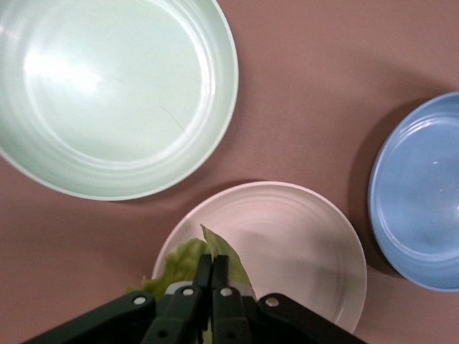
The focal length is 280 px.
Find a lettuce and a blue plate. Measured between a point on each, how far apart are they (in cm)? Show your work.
Lettuce: at (188, 259), depth ≈ 16.0 cm
Blue plate: at (424, 194), depth ≈ 28.4 cm
Difference in the image plane ≈ 22.5 cm
Depth difference = 28.4 − 16.0 = 12.4 cm
Total distance = √(difference in the image plane² + depth difference²) = √(22.5² + 12.4²) = 25.7 cm
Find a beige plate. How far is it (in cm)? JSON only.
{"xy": [301, 243], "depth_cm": 26.6}
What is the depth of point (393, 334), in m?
0.299
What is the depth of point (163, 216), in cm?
24.8
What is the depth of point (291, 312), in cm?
10.5
